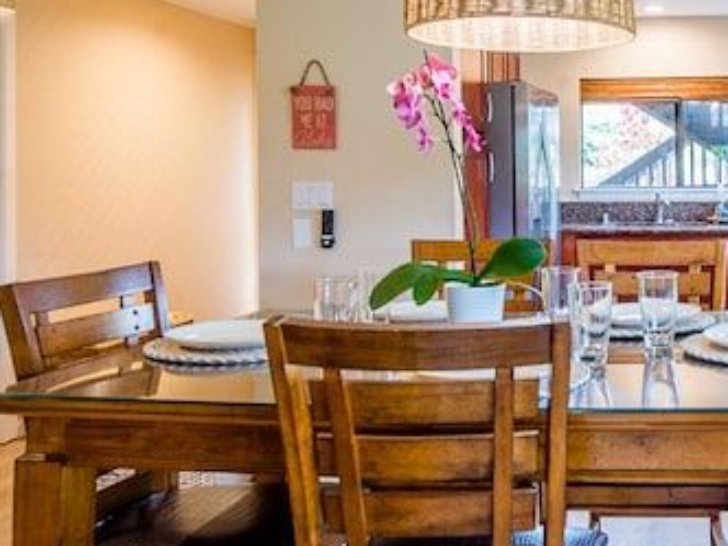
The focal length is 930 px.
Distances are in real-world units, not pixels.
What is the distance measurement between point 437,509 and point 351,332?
27 cm

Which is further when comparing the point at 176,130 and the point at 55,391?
the point at 176,130

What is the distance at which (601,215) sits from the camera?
6.27 m

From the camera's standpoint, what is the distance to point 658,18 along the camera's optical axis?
19.9ft

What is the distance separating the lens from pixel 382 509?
1244mm

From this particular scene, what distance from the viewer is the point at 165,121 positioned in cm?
577

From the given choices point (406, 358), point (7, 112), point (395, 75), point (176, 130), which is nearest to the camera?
point (406, 358)

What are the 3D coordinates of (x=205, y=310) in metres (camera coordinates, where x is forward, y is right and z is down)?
(6.41, -1.04, 0.25)

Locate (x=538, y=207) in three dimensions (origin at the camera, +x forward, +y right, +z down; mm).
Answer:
(4464, 854, -322)

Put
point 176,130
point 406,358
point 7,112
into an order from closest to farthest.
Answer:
point 406,358, point 7,112, point 176,130

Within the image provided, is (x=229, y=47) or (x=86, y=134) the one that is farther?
(x=229, y=47)

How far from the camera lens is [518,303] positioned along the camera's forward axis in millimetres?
2570

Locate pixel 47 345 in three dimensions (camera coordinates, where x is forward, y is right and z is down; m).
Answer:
(2.00, -0.64, 0.15)

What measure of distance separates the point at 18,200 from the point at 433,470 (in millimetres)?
3837

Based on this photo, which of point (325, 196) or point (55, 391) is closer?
point (55, 391)

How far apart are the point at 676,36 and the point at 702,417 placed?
5330 millimetres

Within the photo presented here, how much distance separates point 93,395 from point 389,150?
2.21m

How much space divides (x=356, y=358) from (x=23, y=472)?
0.79 metres

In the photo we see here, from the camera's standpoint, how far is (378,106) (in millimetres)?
3638

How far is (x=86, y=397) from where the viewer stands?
5.26 ft

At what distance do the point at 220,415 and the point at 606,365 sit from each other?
0.68 m

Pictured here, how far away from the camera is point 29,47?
4660 mm

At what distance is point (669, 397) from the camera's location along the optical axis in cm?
138
